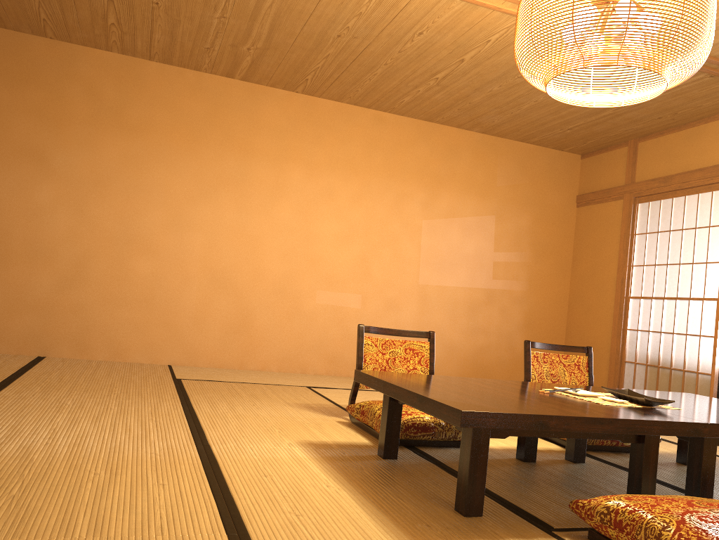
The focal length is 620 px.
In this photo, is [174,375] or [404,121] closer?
[174,375]

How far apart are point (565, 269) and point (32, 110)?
5155 millimetres

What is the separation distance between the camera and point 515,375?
249 inches

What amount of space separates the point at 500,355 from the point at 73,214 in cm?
413

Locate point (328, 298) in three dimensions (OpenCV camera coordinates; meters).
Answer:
(-0.28, 0.15, 5.68)

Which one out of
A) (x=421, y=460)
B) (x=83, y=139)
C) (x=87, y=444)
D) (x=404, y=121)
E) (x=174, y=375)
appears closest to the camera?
(x=87, y=444)

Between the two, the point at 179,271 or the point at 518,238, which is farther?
the point at 518,238

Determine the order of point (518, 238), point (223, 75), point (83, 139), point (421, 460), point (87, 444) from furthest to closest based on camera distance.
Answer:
point (518, 238) → point (223, 75) → point (83, 139) → point (421, 460) → point (87, 444)

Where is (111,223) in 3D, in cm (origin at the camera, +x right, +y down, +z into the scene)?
(-202, -48, 507)

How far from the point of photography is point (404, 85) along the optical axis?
5.14 meters

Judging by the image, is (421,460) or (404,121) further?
(404,121)

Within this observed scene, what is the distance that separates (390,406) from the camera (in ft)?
8.81

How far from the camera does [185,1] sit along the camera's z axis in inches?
159

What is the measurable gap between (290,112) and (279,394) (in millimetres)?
2654

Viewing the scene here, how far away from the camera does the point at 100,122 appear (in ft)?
16.6

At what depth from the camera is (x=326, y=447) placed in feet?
9.13

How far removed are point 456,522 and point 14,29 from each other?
16.2 ft

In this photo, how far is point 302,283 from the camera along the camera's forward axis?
5.60 metres

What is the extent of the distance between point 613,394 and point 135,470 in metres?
2.00

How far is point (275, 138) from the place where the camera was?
5.52 m

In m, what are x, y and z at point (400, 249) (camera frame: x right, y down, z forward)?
(0.39, -0.31, 5.92)

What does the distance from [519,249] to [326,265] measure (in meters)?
2.05

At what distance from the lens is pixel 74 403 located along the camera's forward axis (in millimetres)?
3171
